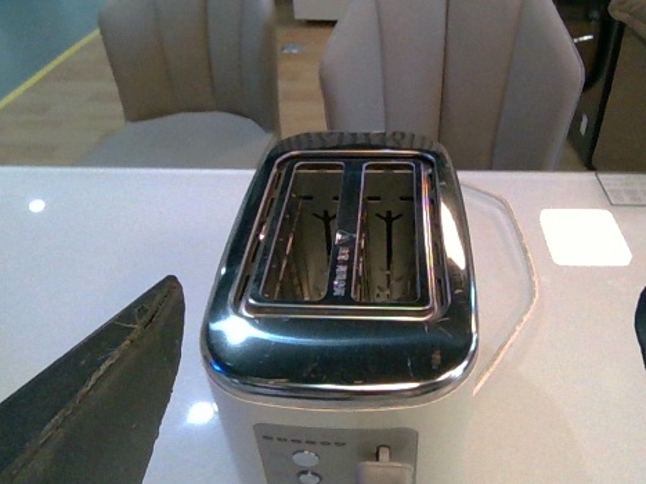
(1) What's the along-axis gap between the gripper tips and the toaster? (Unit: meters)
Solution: 0.135m.
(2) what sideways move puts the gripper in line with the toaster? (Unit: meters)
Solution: 0.021m left.
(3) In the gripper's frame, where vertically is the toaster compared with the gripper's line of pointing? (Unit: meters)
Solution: 0.145m down.
